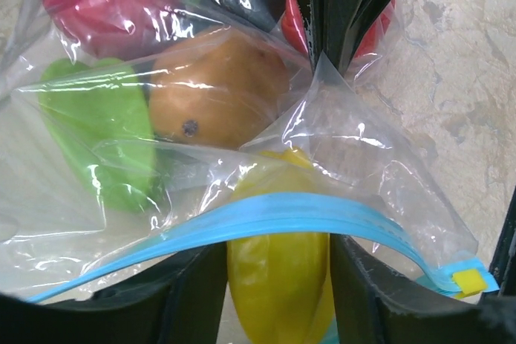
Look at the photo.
Scanning the photo bottom row first and moving up, which gets encountered earlier, the yellow fake fruit @ <279, 276> or the green pepper @ <93, 104>?
Answer: the yellow fake fruit
Viewed upside down, would the yellow fake fruit @ <279, 276> look higher in the photo than the green pepper @ <93, 104>?
Answer: yes
With x increasing rightward in the image, would sorting the list [the brown fruit @ <220, 78>, the green pepper @ <93, 104>] by descending x leave it unchanged?
Answer: yes
